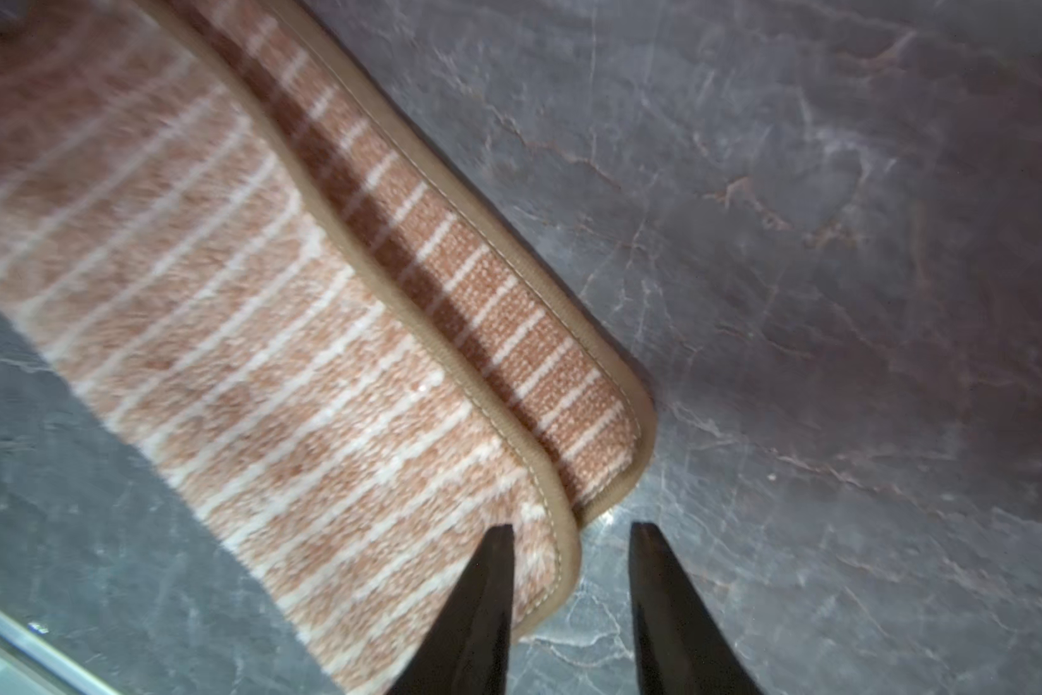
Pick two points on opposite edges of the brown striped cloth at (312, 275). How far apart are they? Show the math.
Real size ≈ 14.3 cm
Endpoints: (132, 443), (437, 160)
Apparent size = sqrt((437 - 132)^2 + (443 - 160)^2) = 416 px
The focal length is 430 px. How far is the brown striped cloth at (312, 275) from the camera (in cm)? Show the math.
Depth = focal length * real size / apparent size = 430 * 14.3 / 416 = 14.8 cm
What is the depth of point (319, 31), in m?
0.14
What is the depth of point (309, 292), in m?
0.14
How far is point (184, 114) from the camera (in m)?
0.14
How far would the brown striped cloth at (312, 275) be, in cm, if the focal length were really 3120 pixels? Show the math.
Depth = focal length * real size / apparent size = 3120 * 14.3 / 416 = 107.2 cm
